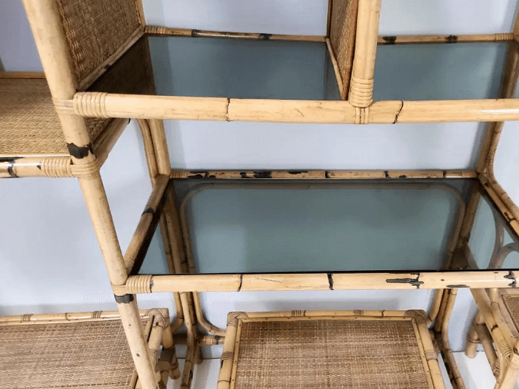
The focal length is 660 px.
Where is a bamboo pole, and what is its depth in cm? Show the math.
Position in the image: (443, 39)
Endpoints: (377, 40), (513, 37)
Size in the image = sqrt((513 - 377)^2 + (40 - 37)^2) = 136 px
Physical size ≈ 26.3 cm
Depth = focal length * physical size / size in the image = 660 * 26.3 / 136 = 127.6 cm
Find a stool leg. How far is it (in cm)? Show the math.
Position in the image: (473, 337)
Endpoints: (469, 357), (478, 313)
Size in the image = sqrt((478 - 469)^2 + (357 - 313)^2) = 45 px
Physical size ≈ 12.1 cm
Depth = focal length * physical size / size in the image = 660 * 12.1 / 45 = 177.5 cm
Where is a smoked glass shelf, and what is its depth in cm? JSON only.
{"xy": [332, 224], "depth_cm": 133.0}
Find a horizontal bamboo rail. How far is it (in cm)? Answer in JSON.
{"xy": [332, 282], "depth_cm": 115.7}
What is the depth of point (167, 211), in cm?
133.5
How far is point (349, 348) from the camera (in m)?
1.496
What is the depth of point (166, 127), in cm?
137.1
